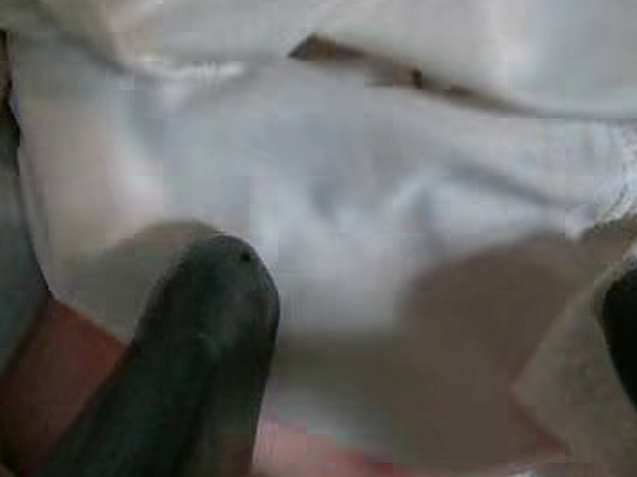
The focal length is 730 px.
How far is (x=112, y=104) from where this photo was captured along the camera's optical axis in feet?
0.370

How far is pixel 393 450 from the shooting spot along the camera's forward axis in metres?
0.115

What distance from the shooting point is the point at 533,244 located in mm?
115

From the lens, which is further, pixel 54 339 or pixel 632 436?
pixel 54 339

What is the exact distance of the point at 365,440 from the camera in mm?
116

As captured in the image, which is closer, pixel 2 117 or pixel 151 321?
pixel 151 321

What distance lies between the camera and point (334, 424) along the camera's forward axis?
115mm

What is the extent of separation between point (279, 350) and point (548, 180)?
5.0 cm

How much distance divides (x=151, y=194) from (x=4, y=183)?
30 mm

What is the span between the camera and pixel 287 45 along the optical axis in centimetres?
10.5

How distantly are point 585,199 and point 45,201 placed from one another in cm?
8.5

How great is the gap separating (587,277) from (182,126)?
0.222 feet

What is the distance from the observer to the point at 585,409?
0.100m

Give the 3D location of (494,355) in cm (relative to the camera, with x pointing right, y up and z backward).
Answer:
(2.8, -1.9, -11.4)

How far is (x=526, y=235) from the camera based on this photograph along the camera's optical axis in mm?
115

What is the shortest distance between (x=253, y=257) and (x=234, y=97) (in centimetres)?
2.7

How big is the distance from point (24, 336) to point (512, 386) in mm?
84

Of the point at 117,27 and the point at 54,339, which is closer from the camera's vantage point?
the point at 117,27

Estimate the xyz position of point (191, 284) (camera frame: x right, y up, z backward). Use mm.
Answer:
(-15, -6, -91)

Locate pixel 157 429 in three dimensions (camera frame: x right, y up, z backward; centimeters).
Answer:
(-1.4, -1.7, -6.6)

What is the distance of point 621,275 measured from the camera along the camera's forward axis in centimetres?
9.7
